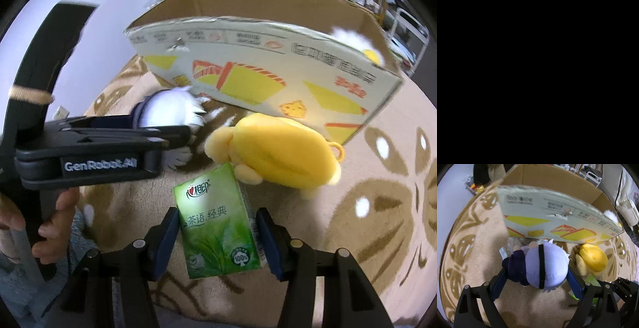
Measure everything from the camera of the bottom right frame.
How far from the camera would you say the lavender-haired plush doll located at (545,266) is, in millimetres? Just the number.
88
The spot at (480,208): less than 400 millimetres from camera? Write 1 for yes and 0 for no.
1
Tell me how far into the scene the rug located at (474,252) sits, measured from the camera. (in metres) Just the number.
0.132
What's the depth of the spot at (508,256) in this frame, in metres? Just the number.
0.142
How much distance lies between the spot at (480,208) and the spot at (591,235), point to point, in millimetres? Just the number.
316
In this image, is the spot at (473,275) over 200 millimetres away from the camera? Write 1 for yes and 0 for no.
0
